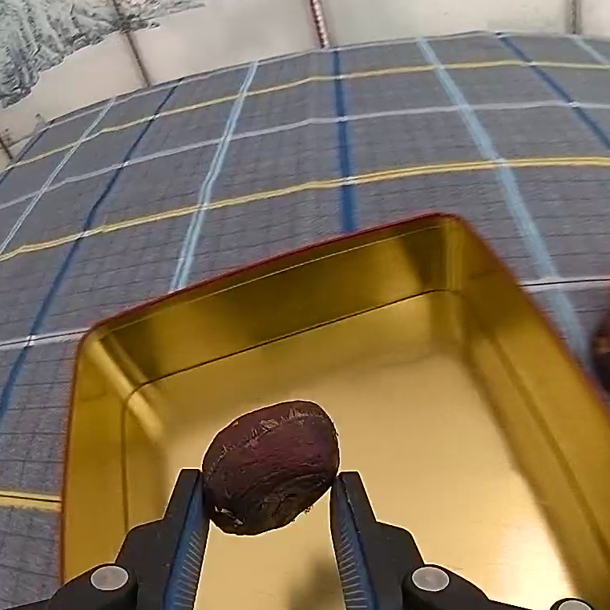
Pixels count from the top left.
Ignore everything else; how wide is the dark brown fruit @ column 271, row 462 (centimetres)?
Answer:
3.2 cm
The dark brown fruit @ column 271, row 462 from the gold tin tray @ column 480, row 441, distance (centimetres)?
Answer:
10.9 cm
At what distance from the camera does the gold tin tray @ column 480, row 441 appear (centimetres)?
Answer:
17.7 cm
